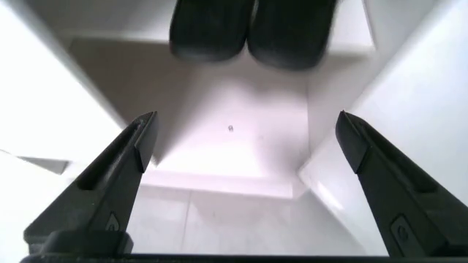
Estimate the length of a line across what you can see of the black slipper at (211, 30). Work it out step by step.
True size ≈ 6.2 cm
Opposite edges: (170, 30), (246, 30)
Size in the image = 246 − 170 = 76 px
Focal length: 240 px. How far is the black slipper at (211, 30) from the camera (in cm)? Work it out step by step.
Depth = focal length × true size ÷ size in the image = 240 × 6.2 ÷ 76 = 19.6 cm
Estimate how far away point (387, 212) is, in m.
0.087
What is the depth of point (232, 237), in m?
0.442
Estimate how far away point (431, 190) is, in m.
0.077
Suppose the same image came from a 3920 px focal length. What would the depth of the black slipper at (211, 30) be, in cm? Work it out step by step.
Depth = focal length × true size ÷ size in the image = 3920 × 6.2 ÷ 76 = 319.8 cm
